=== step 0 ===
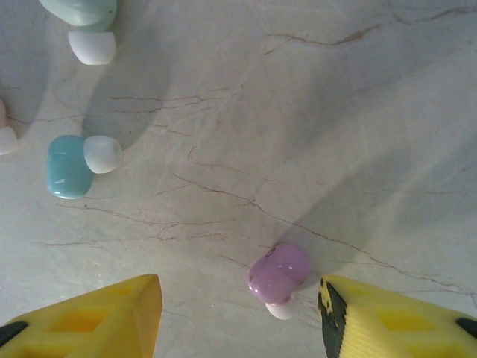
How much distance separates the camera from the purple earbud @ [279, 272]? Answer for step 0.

9.5 cm.

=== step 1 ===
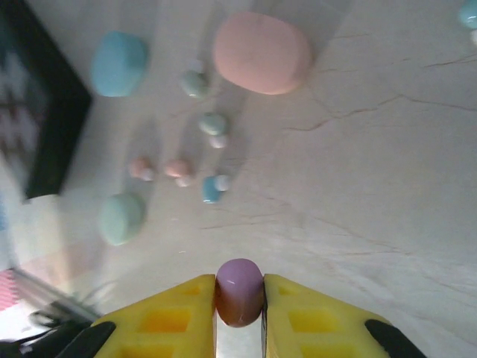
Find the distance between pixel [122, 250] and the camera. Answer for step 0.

11.4 cm.

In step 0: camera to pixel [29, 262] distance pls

12.5 cm.

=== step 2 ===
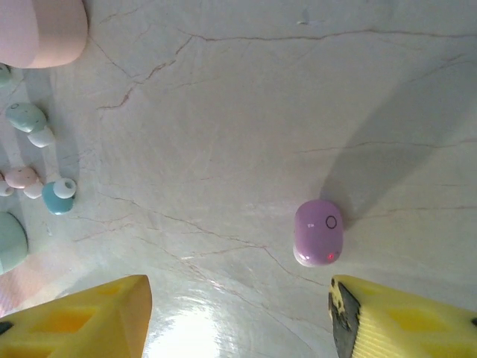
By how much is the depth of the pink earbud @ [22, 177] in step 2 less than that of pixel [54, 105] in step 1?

9.5 cm.

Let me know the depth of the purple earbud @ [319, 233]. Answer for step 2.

9.3 cm.

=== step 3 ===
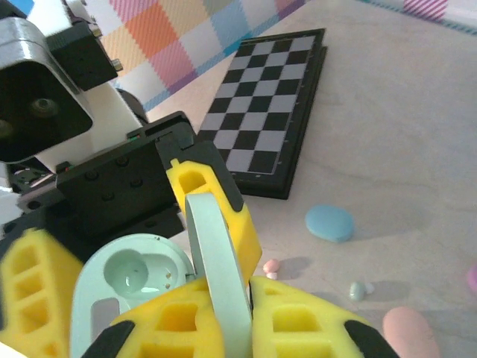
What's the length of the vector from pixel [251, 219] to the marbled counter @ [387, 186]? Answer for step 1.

9.8 cm.

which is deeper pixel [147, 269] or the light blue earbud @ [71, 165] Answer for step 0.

Pixel [147, 269].

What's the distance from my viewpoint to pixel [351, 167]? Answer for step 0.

8.9 cm.

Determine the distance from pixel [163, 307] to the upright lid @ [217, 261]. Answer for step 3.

1.7 cm.

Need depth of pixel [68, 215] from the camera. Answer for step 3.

15.1 cm.

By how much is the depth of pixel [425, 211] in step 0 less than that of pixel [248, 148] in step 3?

37.1 cm.

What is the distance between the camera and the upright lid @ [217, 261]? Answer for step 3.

7.0 cm.

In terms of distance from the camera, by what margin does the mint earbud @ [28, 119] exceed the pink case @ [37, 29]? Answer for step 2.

5.4 cm.

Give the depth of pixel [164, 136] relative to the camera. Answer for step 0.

9.6 cm.

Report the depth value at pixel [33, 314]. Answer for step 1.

54.6 cm.

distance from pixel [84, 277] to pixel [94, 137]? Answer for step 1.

21.9 cm.

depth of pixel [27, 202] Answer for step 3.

14.4 cm.

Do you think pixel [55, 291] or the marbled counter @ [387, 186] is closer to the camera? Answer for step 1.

The marbled counter @ [387, 186].

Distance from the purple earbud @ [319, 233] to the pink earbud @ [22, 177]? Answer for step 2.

19.6 cm.

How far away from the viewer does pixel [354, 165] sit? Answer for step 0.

8.8 cm.

